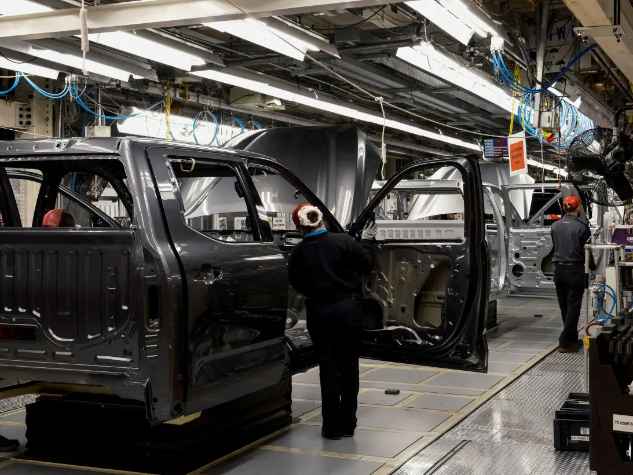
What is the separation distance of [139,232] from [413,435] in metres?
2.66

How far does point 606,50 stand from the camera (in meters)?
4.78

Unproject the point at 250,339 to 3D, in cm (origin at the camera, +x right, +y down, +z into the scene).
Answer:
(-40, 62, 449)

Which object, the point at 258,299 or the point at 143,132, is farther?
the point at 143,132

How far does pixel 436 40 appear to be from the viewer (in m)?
10.3

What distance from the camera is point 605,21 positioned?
4.41m

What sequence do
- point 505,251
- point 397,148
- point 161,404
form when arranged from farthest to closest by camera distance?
point 397,148, point 505,251, point 161,404

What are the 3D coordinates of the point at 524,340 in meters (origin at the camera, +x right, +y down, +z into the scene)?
(2.74, 1.36, 9.73)

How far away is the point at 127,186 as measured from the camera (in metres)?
5.82

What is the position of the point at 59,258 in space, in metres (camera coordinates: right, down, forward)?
(-1.45, 0.12, 4.12)

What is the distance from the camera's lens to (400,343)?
5.67 m

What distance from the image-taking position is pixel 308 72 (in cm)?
1005

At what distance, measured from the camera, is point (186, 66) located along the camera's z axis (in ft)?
27.0

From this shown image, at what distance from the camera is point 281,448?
16.8 ft

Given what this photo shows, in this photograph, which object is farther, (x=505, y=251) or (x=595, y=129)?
(x=505, y=251)

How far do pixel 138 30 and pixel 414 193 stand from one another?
14.1ft

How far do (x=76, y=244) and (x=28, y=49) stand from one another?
4131 mm

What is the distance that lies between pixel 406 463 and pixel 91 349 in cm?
210

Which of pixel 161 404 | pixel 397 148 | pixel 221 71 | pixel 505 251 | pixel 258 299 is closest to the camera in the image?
pixel 161 404

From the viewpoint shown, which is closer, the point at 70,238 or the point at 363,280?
the point at 70,238

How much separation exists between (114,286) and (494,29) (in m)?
4.70

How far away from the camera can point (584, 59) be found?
943cm

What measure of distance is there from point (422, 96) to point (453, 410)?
7742mm
